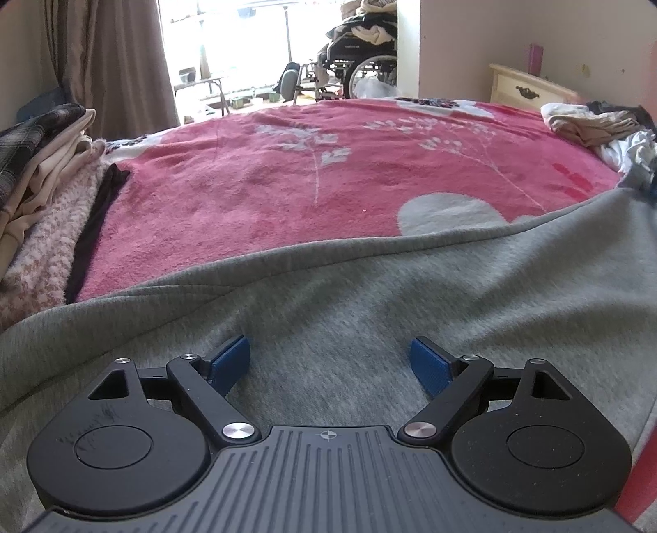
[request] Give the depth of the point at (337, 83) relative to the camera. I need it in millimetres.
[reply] 1703 millimetres
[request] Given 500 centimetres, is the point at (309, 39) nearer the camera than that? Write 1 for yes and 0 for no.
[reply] 1
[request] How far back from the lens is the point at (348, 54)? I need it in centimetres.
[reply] 153.9 centimetres
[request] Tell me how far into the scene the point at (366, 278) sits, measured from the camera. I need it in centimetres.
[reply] 18.2 centimetres
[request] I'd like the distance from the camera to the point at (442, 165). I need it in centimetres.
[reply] 31.0 centimetres
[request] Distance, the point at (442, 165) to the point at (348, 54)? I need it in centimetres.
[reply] 170.6 centimetres
